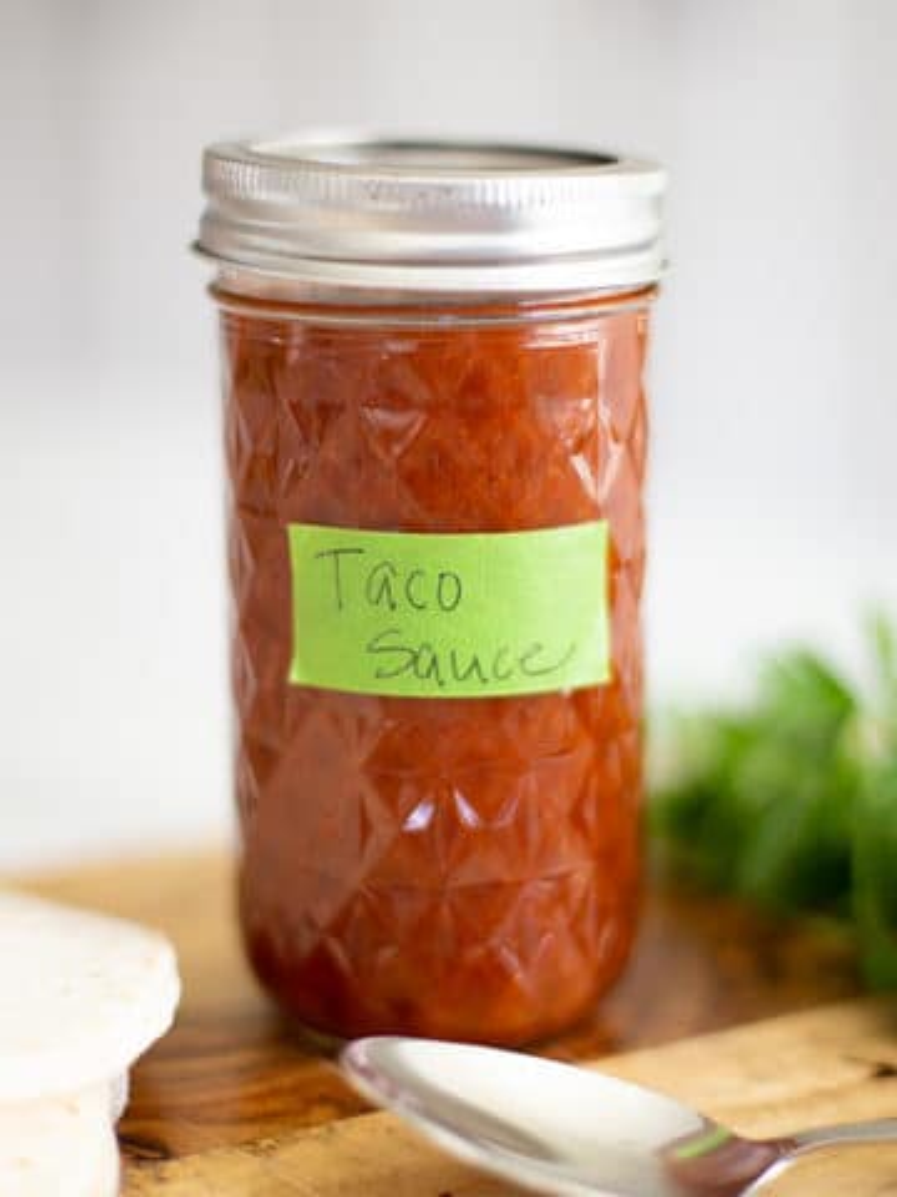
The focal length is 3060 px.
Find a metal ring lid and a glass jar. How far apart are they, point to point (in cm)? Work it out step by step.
Metal ring lid: at (432, 215), depth ≈ 46.2 cm
Glass jar: at (432, 574), depth ≈ 47.6 cm
Gap in the image plane ≈ 5.4 cm
Depth gap = 47.6 - 46.2 = 1.4 cm
Total distance = √(gap in the image plane² + depth gap²) = √(5.4² + 1.4²) = 5.6 cm
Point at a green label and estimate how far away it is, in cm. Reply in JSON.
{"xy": [449, 612], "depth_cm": 47.8}
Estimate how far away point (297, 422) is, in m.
0.480
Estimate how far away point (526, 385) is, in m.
0.473
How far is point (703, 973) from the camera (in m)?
0.550
